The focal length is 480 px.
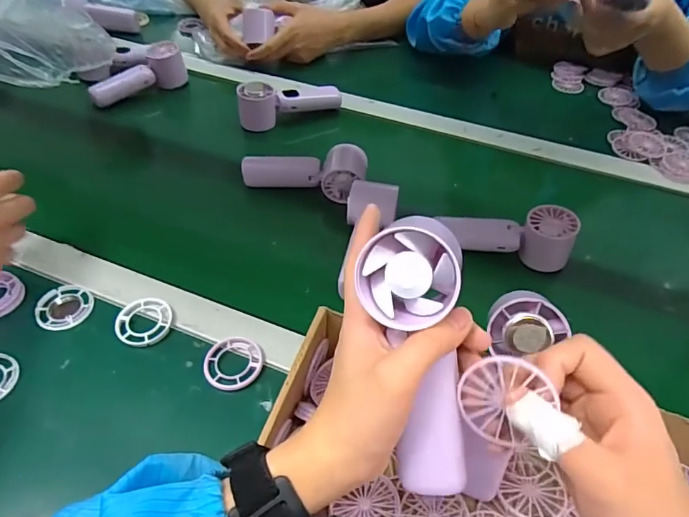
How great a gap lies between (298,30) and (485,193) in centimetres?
46.5

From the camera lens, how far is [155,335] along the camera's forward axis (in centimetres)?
46.3

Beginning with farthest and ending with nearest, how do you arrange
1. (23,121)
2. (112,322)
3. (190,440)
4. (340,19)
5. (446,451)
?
(23,121), (340,19), (112,322), (190,440), (446,451)

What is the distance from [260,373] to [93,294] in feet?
0.68

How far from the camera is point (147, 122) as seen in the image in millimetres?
838

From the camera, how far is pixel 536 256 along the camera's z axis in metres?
0.54

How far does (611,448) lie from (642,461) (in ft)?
0.04

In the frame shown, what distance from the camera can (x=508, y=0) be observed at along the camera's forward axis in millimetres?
616

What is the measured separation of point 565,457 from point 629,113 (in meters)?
0.71

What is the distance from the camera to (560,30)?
825mm

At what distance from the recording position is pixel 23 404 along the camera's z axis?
0.42 m

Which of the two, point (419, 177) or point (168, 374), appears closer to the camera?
point (168, 374)

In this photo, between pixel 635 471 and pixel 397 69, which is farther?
pixel 397 69

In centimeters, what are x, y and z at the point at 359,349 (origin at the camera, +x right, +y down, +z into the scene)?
(0.8, 4.9, 25.9)

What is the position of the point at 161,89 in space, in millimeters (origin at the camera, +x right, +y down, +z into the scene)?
(-313, -288, 813)

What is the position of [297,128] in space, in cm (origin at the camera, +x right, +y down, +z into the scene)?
(-7.4, -20.5, 74.9)

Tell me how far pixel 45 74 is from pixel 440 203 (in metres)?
0.74

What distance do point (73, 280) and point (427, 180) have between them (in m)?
0.64

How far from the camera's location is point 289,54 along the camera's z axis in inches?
32.62

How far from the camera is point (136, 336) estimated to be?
0.46 m

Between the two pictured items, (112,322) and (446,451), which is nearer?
(446,451)

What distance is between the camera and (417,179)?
0.92m

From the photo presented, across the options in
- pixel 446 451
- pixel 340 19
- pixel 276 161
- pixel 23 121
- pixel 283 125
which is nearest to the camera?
pixel 446 451
